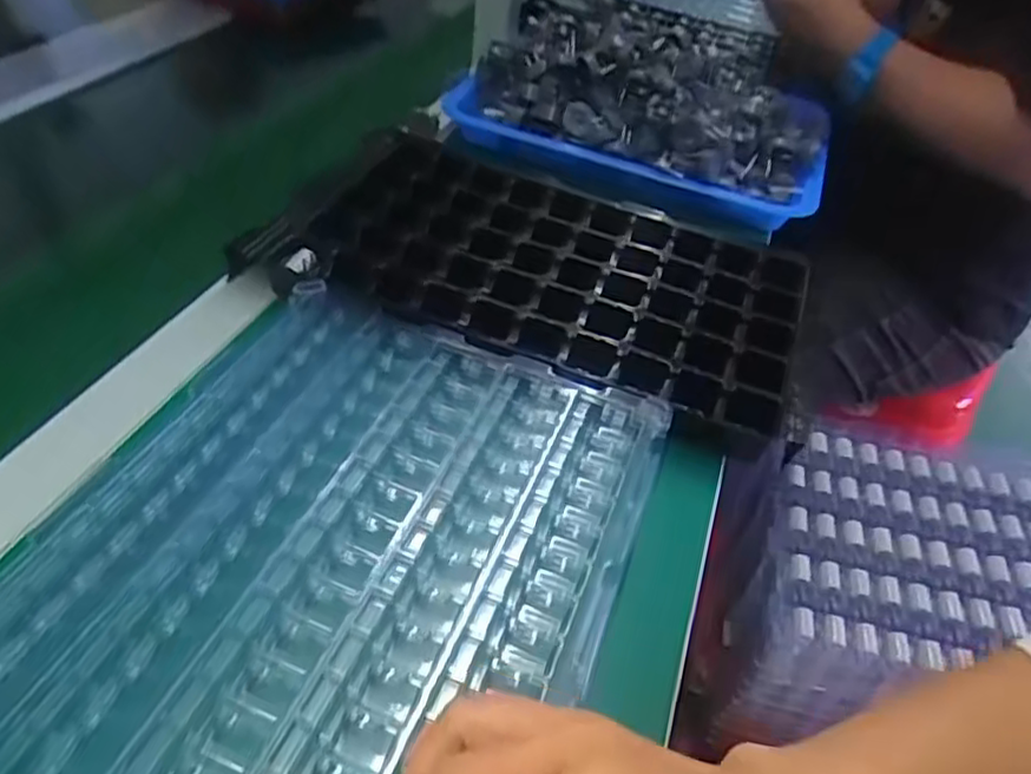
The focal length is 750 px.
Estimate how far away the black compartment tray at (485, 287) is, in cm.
50.1
